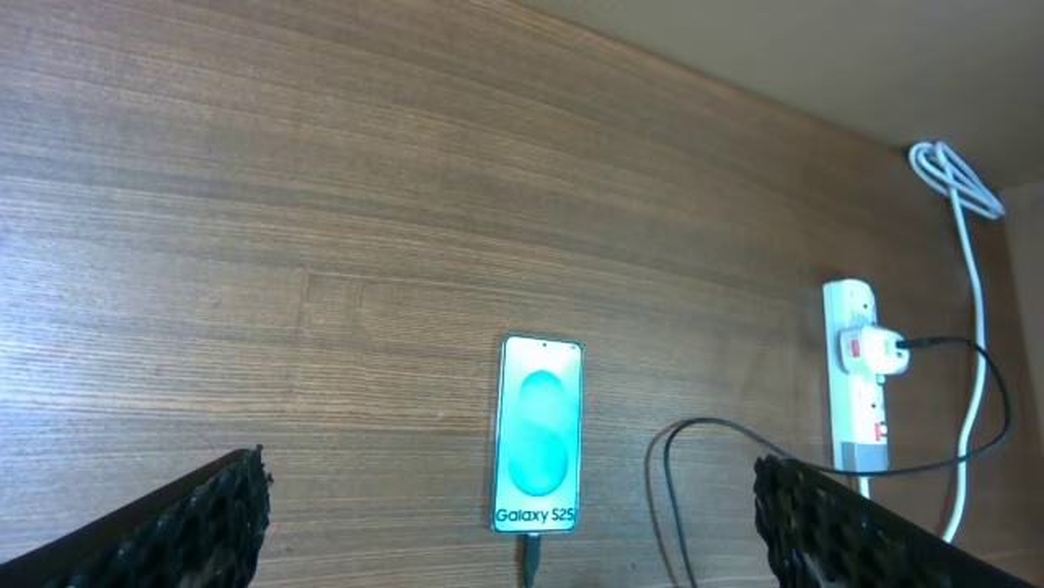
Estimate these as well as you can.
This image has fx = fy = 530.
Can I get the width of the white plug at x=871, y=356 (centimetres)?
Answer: 6.4
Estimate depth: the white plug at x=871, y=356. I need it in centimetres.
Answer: 52.2
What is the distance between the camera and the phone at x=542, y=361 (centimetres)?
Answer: 42.0
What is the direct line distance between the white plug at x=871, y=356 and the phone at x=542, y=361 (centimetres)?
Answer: 34.7
